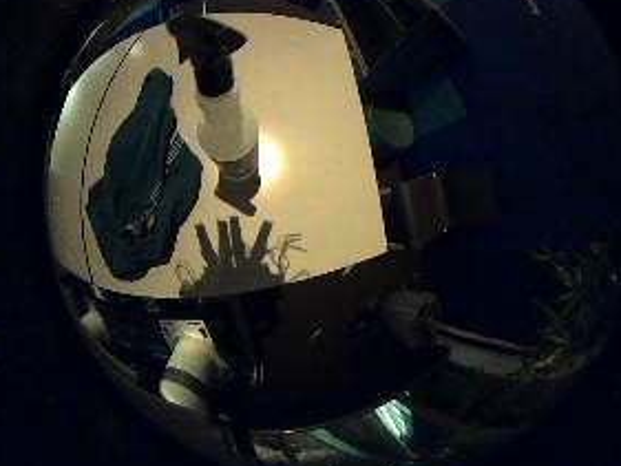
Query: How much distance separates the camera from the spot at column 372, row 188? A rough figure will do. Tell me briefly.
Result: Roughly 0.39 m from the viewpoint.
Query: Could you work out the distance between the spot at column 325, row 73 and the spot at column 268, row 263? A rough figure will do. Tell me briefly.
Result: That's roughly 0.52 m.
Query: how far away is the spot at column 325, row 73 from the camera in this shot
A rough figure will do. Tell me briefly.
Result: Roughly 0.33 m from the viewpoint.
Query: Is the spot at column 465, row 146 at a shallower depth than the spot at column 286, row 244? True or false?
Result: False
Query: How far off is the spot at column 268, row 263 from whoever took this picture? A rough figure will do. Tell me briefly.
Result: Somewhere near 0.34 m.
